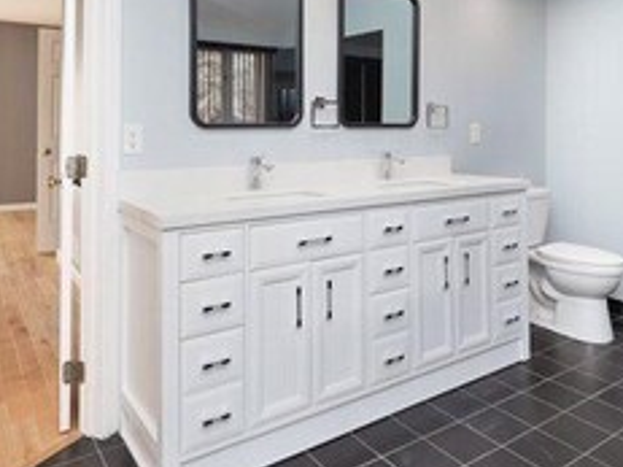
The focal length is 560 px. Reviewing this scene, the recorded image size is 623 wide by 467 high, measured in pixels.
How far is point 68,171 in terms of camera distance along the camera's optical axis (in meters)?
2.18

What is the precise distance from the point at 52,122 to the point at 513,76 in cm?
396

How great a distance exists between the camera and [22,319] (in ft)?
11.5

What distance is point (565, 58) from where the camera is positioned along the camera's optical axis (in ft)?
10.8

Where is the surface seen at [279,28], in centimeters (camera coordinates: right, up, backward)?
(-14, 93, -236)

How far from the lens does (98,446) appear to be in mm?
2259

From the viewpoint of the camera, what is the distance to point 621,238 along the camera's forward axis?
321cm

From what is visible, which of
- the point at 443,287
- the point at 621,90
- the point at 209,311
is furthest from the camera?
the point at 621,90

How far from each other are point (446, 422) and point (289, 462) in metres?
0.63

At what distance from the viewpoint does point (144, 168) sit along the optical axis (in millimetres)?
2181

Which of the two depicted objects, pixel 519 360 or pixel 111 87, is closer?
pixel 111 87

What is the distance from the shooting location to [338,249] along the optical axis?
83.2 inches

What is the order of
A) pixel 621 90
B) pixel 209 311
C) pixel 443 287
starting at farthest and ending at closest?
pixel 621 90, pixel 443 287, pixel 209 311

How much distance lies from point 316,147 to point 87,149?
1.00 m

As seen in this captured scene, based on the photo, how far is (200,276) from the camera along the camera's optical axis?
72.9 inches

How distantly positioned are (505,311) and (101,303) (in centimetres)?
175

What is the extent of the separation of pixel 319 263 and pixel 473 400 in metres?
0.97

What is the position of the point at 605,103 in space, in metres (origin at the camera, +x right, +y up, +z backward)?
(1.75, 0.80, -3.15)

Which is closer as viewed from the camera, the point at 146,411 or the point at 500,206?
the point at 146,411

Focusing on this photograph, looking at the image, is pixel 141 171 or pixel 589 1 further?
pixel 589 1

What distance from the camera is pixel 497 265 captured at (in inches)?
104

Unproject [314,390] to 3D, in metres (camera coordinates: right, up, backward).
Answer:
(0.02, -0.51, -2.15)

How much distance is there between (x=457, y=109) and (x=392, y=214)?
3.72ft
